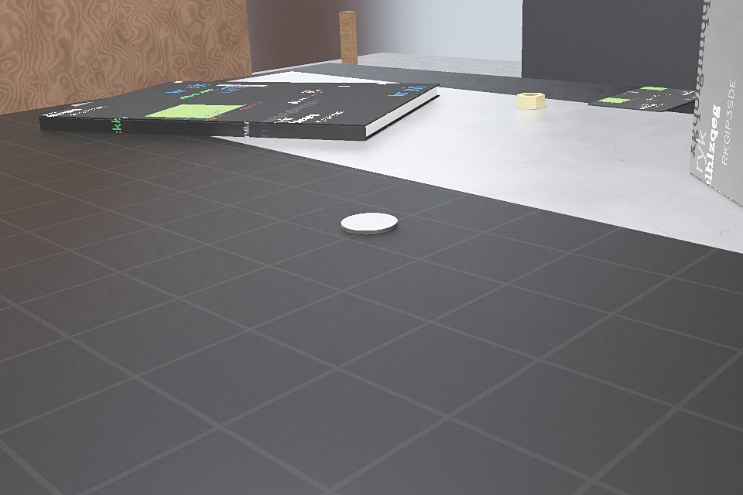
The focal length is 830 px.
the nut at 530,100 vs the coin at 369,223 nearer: The coin.
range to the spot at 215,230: 330 mm.
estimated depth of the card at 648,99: 563 mm.
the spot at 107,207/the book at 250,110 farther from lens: The book at 250,110.
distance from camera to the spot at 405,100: 548 mm.
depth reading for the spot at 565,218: 326 mm.
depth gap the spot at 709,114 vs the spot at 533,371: 147 mm.
